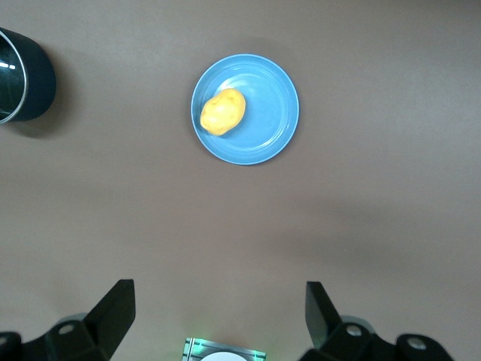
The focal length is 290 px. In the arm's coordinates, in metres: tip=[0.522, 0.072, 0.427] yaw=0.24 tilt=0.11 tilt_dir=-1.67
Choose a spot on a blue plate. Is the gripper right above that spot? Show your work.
Blue plate: pixel (266, 128)
Spot straight below the gripper: (242, 165)
Error right in the image ≈ 0.047 m
Error up in the image ≈ 0.073 m
Image right, in the arm's axes = (cos(yaw), sin(yaw)) = (cos(0.24), sin(0.24)) = (0.971, 0.238)
Image up, in the arm's axes = (-sin(yaw), cos(yaw)) = (-0.238, 0.971)
Move = error right × image right + error up × image up = 0.047 × (0.971, 0.238) + 0.073 × (-0.238, 0.971) = (0.028, 0.082) m
Target = tip + move = (0.522, 0.072) + (0.028, 0.082) = (0.550, 0.154) m
Length of the move = √(0.028² + 0.082²) = 0.087 m
Lined up (within 0.02 m)? 0.087 ≥ 0.02, so no
